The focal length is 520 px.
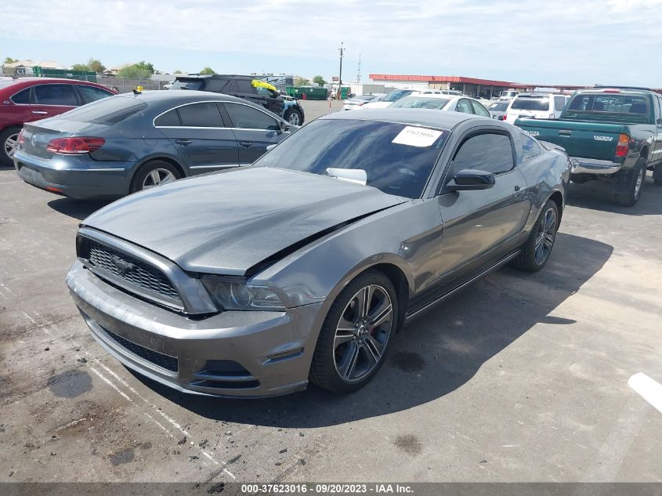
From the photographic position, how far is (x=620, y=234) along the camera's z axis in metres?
7.31

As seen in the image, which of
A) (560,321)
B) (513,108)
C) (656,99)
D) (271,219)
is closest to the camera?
(271,219)

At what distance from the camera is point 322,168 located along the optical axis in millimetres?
4020

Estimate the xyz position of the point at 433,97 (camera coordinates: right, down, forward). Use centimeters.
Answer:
(268, -393, 1365)

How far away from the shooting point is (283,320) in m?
2.60

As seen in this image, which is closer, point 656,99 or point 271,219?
point 271,219

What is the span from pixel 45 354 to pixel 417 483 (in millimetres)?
2520

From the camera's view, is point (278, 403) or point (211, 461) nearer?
point (211, 461)

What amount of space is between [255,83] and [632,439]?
570 inches

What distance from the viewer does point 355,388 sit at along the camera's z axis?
315 cm

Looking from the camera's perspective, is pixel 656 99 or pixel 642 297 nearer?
pixel 642 297

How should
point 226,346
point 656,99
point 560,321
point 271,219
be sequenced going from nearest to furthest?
1. point 226,346
2. point 271,219
3. point 560,321
4. point 656,99

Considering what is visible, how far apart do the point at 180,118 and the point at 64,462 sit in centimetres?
514

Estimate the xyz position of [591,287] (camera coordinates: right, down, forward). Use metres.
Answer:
(2.61, 0.40, 5.23)

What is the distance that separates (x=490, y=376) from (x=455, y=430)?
2.31 ft

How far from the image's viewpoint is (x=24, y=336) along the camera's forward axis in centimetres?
366

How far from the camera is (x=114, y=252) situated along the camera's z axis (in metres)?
2.95

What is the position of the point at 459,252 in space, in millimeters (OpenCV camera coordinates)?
(953, 35, 3873)

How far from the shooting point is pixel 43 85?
9.83 meters

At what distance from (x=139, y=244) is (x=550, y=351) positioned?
2.96m

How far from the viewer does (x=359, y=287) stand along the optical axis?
2.97 m

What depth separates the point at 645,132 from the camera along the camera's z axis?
8797 mm

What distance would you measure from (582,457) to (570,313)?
207cm
